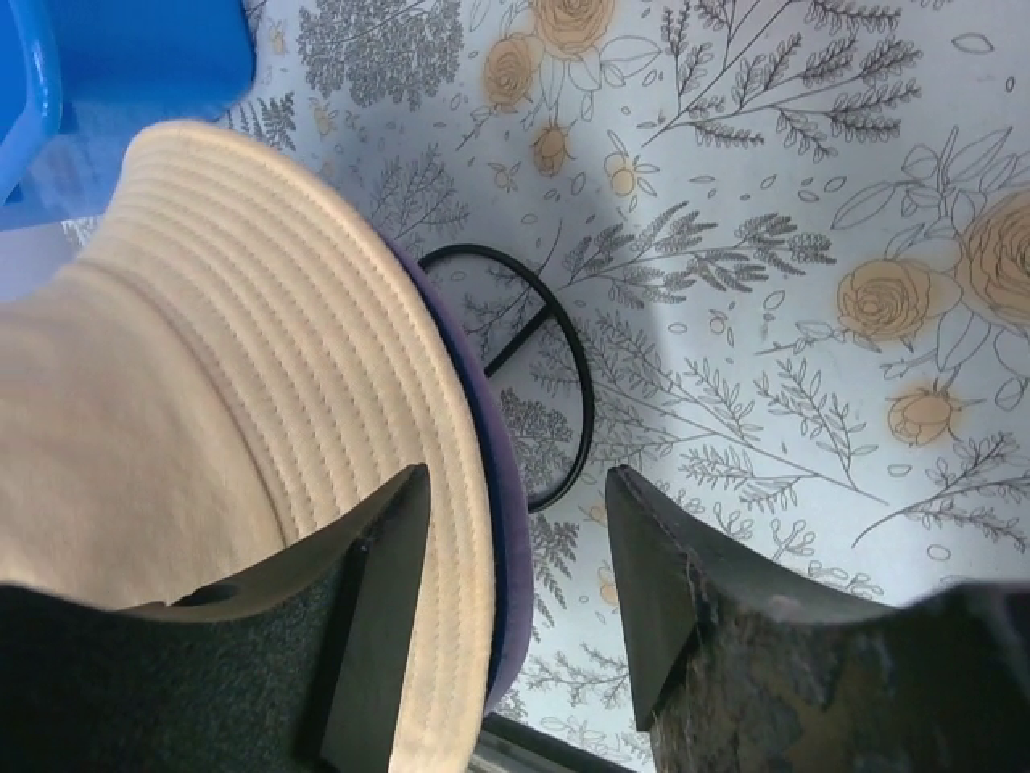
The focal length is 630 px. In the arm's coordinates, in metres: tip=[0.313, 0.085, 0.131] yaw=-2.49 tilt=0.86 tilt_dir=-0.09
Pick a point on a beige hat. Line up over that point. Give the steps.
Beige hat: at (234, 366)
Going straight down, the gripper lands at: (733, 360)
Gap right in the picture ≈ -0.098 m
Gap up in the picture ≈ 0.012 m
Picture right, in the arm's axes = (cos(yaw), sin(yaw)) = (cos(-2.49), sin(-2.49)) = (-0.795, -0.606)
Picture up, in the arm's axes = (-sin(yaw), cos(yaw)) = (0.606, -0.795)
Move = gap right × picture right + gap up × picture up = -0.098 × (-0.795, -0.606) + 0.012 × (0.606, -0.795) = (0.085, 0.050) m
Target = tip + move = (0.313, 0.085) + (0.085, 0.050) = (0.398, 0.135) m
Length of the move = √(0.085² + 0.050²) = 0.099 m
Lined up to begin with (within 0.02 m)? 0.099 ≥ 0.02, so no
